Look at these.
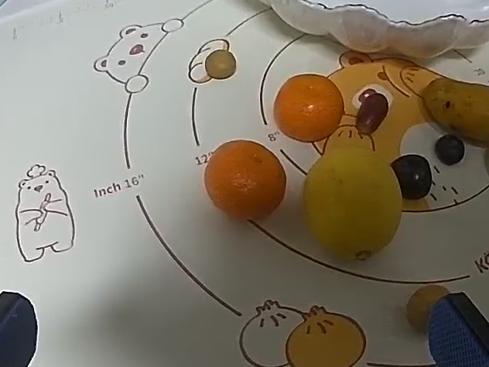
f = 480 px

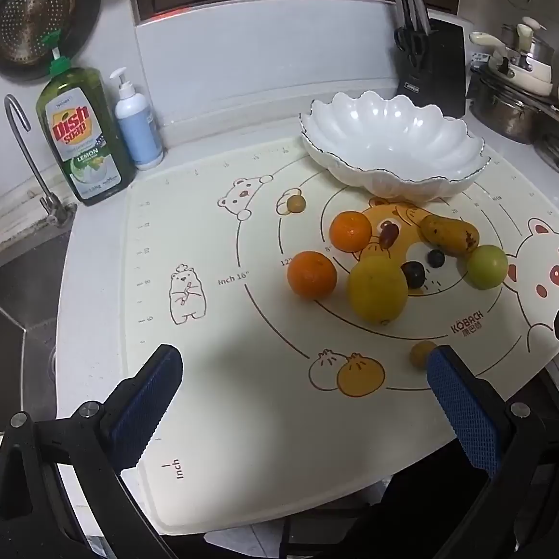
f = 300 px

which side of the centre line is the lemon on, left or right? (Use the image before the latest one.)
right
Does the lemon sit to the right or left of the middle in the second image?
right
